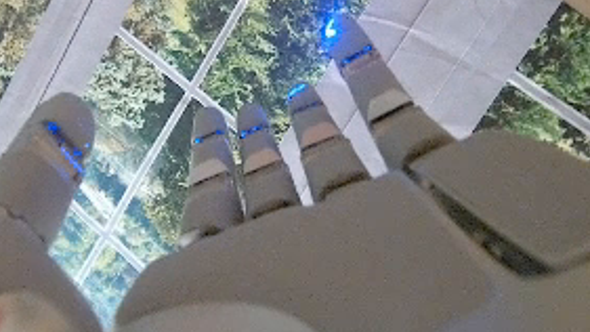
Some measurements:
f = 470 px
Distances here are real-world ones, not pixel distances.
Going straight from pixel [238, 61] to pixel [148, 87] covers 113 mm.
Pixel [580, 80] and pixel [141, 5] are 458 mm apart.
Along the camera's viewing axis, pixel [330, 17] is 482 mm out.
Comparing pixel [580, 80] and pixel [148, 87], the smaller distance from the camera belongs to pixel [580, 80].
The distance separating pixel [114, 129] and pixel [330, 17] is roughly 279 mm.
Pixel [238, 61] appears at a camera distance of 506 mm.
Seen from the camera, pixel [143, 118] lies at a depth of 535 mm.
From where the picture was taken, pixel [114, 129] is about 544 mm away.
